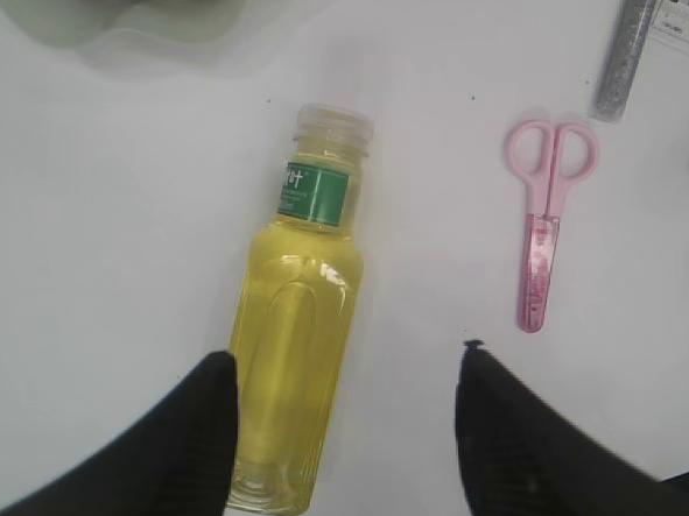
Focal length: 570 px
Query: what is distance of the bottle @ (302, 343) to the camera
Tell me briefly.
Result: 283 millimetres.
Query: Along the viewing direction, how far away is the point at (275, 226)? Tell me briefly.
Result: Looks like 287 millimetres.
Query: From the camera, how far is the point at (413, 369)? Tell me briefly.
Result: Roughly 341 millimetres from the viewpoint.
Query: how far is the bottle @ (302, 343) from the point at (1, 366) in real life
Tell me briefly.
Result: Somewhere around 180 millimetres.
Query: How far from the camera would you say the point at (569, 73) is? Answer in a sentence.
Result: The camera is 331 millimetres from the point at (569, 73).
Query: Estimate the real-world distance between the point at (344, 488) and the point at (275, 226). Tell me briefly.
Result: 167 millimetres
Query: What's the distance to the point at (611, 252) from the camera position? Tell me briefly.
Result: Looks like 342 millimetres.
